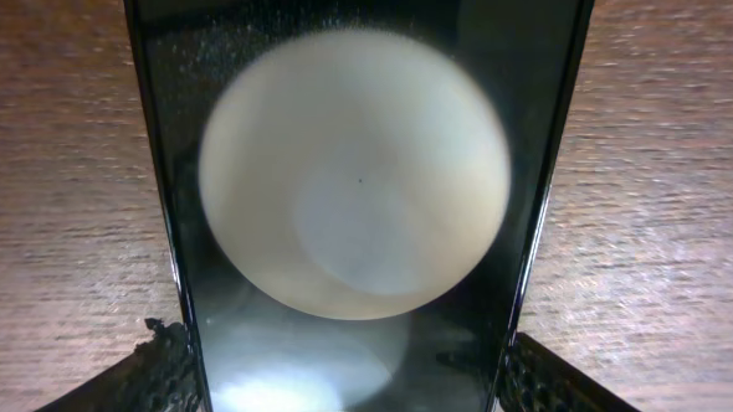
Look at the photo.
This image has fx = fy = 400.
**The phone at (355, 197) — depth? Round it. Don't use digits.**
Eight centimetres

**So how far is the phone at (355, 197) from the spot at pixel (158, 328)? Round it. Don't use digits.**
Six centimetres

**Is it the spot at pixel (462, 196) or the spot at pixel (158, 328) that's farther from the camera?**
The spot at pixel (158, 328)

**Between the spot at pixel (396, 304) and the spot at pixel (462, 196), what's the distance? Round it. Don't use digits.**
Three centimetres

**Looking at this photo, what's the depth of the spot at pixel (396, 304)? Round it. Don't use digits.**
Nine centimetres

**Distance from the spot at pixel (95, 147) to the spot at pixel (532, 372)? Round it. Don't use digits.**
Ten centimetres

